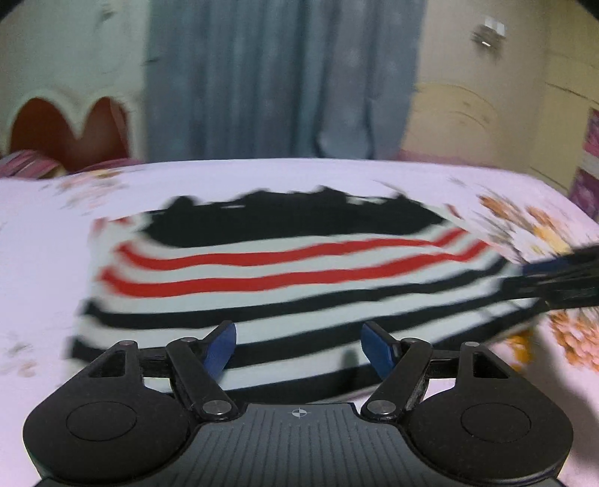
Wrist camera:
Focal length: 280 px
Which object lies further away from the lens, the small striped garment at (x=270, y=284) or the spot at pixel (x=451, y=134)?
The spot at pixel (x=451, y=134) is the more distant one.

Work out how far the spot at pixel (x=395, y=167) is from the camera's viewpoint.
22.6 in, roughly.

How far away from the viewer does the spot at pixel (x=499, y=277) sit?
I'd estimate 10.4 in.

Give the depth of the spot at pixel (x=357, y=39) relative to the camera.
Maybe 47.6 in.

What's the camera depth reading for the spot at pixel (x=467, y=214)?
I'd estimate 16.1 in.

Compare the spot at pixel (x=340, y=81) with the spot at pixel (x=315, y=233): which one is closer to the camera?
Closer: the spot at pixel (x=315, y=233)

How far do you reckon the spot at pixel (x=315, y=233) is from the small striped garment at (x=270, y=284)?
Estimated: 3.9 in.

